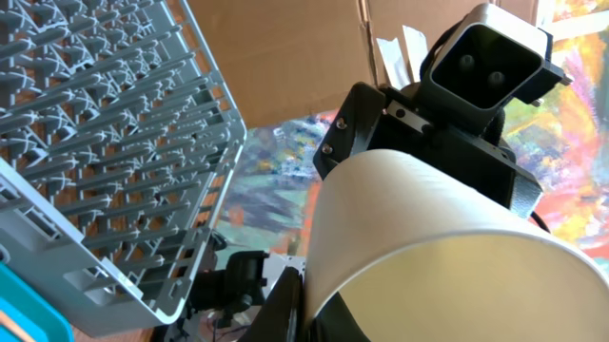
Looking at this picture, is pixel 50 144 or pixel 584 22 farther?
pixel 584 22

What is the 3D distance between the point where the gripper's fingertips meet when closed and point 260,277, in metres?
0.399

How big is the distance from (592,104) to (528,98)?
3.414 ft

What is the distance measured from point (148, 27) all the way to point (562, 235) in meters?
1.581

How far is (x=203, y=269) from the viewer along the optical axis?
1.897 feet

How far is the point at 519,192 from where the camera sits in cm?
17.4

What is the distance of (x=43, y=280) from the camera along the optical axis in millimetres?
314

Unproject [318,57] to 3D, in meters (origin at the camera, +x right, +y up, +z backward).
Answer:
(0.034, 0.301, -0.811)

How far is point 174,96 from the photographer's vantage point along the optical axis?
60.5cm

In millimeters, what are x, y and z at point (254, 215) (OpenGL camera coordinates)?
(-196, -168, -1194)

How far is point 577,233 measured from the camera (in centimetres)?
122.7

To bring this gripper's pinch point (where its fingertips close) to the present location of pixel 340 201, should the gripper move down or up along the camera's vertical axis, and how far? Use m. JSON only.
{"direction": "up", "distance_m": 0.024}

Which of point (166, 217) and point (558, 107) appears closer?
point (166, 217)

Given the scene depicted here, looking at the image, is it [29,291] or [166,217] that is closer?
[29,291]

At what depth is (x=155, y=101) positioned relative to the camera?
23.06 inches

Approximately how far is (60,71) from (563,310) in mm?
520

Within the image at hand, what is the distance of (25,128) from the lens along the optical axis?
33.8 centimetres

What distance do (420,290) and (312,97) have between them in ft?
2.626

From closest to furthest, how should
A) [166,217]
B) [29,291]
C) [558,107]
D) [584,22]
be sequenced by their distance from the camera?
[29,291] < [166,217] < [584,22] < [558,107]

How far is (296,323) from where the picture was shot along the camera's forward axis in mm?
70

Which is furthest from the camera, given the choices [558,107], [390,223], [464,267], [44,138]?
[558,107]

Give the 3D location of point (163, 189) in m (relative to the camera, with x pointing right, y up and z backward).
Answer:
(-0.246, -0.031, -0.532)

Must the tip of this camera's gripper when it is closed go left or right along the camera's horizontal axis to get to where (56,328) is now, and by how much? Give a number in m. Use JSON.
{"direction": "left", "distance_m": 0.267}

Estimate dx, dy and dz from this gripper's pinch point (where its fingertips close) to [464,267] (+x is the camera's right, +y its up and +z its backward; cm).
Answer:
(6.0, -0.2, -1.9)

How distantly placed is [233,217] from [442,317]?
3.745 ft

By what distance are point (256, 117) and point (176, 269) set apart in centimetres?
56.2

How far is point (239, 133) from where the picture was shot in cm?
75.2
